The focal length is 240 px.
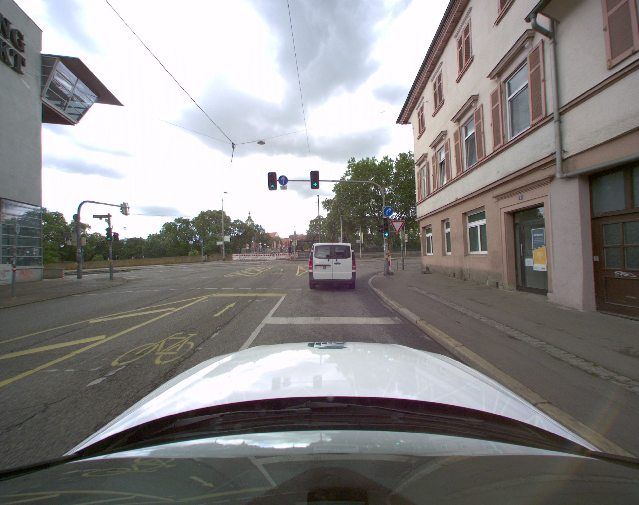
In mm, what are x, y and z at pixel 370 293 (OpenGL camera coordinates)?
(1667, -1487, -8508)

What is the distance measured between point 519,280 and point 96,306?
13039mm

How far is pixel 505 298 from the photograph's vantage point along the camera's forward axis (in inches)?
262

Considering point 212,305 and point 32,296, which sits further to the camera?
point 32,296

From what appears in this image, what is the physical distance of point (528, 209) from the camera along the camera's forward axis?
786cm

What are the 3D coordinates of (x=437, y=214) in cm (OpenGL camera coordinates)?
(614, 196, -1290)

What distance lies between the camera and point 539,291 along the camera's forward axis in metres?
6.82

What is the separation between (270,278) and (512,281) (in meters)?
10.4

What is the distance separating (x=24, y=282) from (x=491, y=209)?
2470cm

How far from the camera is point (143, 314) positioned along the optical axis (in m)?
5.85

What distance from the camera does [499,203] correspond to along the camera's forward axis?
26.1ft

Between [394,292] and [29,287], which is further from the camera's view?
[29,287]

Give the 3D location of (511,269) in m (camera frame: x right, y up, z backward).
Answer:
(6.05, -0.57, -7.70)

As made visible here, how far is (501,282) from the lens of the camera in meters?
7.98

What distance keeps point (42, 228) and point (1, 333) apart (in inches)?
658

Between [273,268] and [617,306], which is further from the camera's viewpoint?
[273,268]

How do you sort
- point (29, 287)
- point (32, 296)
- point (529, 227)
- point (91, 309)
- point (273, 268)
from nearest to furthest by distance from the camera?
1. point (91, 309)
2. point (529, 227)
3. point (32, 296)
4. point (29, 287)
5. point (273, 268)

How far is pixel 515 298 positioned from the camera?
21.7 ft

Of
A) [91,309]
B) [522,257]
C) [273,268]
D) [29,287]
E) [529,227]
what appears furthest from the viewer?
[273,268]

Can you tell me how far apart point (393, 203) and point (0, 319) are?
4060 cm

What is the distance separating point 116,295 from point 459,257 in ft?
46.3

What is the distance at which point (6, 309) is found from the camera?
7.46 metres

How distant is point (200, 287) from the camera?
33.0 feet
